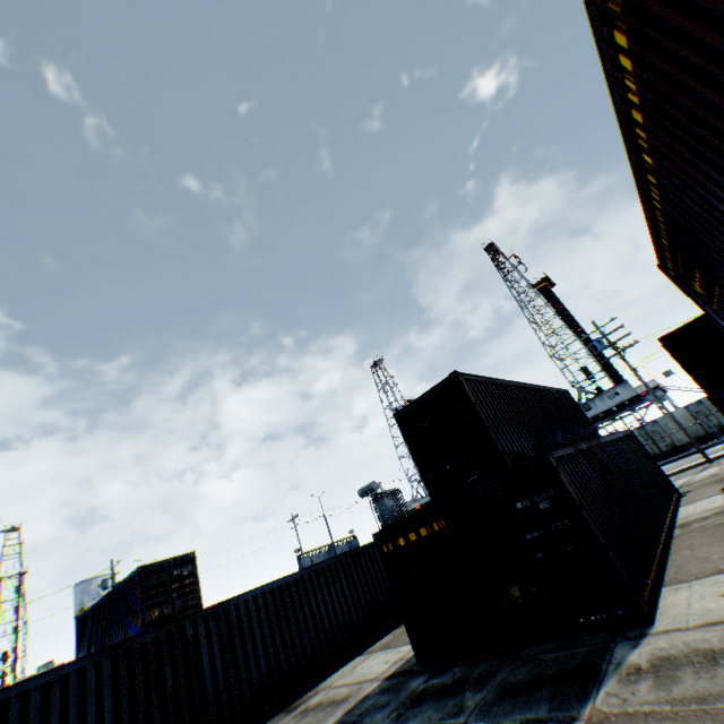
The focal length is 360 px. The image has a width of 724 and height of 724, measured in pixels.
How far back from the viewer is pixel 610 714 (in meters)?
4.25

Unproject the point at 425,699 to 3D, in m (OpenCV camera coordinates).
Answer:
(1.17, 6.20, 6.65)

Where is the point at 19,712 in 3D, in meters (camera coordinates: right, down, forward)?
(-6.61, 6.76, 6.99)

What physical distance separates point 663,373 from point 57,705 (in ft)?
154

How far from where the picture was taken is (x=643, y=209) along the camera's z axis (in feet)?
22.0

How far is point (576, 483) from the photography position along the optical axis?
7434 millimetres

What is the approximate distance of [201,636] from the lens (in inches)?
373

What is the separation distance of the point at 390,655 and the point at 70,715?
24.4ft

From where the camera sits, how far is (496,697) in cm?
569

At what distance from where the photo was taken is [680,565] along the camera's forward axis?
7688 mm

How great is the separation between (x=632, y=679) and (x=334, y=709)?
6.48 metres

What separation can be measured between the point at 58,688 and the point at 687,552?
13867 mm

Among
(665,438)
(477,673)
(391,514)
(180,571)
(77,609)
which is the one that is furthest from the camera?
(77,609)

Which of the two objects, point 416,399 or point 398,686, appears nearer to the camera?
point 398,686

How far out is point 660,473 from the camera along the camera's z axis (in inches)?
585

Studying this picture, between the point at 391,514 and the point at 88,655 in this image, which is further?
the point at 391,514

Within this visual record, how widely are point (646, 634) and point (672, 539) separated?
18.4 feet

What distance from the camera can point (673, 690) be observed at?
13.7 feet

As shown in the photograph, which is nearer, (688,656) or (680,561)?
(688,656)

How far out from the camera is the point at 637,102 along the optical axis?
12.8 ft

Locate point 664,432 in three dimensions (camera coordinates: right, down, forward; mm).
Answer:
(27926, 6525, 33406)

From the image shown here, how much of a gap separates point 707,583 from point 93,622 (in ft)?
92.1

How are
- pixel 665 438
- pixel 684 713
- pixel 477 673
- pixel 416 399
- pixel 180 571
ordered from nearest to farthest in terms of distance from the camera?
pixel 684 713 < pixel 477 673 < pixel 416 399 < pixel 180 571 < pixel 665 438
